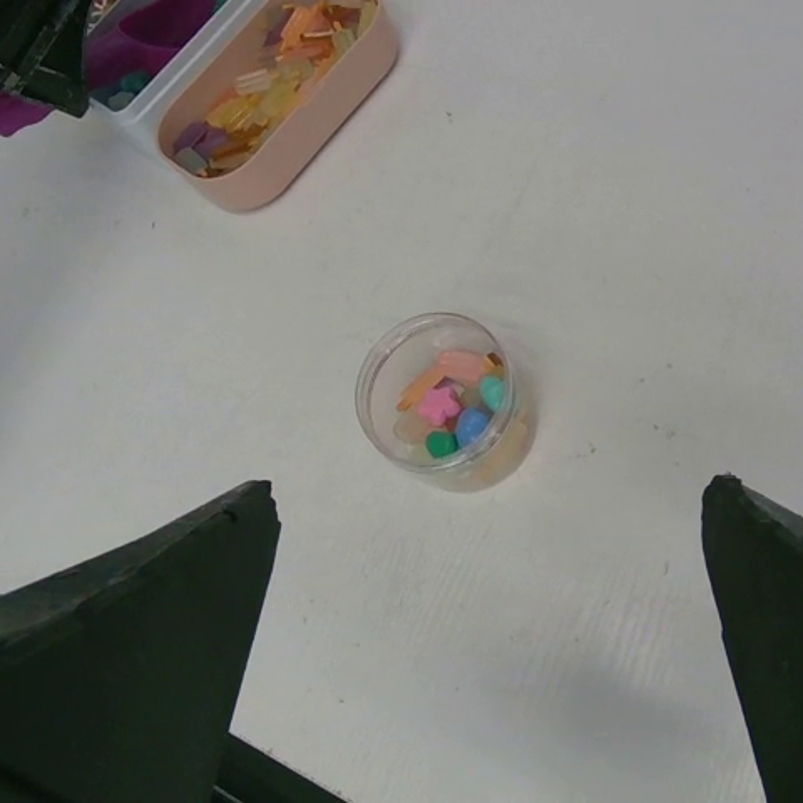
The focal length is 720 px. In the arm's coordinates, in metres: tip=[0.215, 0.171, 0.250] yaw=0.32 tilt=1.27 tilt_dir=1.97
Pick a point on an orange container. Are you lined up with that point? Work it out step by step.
Orange container: pixel (253, 184)
Where the gripper would land if lowered straight down: (609, 611)
Error right in the picture: about -0.221 m
Error up in the picture: about 0.286 m
Picture right, in the arm's axes = (cos(yaw), sin(yaw)) = (cos(0.32), sin(0.32)) = (0.949, 0.315)
Picture up, in the arm's axes = (-sin(yaw), cos(yaw)) = (-0.315, 0.949)
Move = error right * picture right + error up * picture up = -0.221 * (0.949, 0.315) + 0.286 * (-0.315, 0.949) = (-0.300, 0.202) m
Target = tip + move = (0.215, 0.171) + (-0.300, 0.202) = (-0.085, 0.373) m
Length of the move = sqrt((-0.300)^2 + 0.202^2) = 0.362 m
Lined up (within 0.02 m)? 0.362 >= 0.02, so no
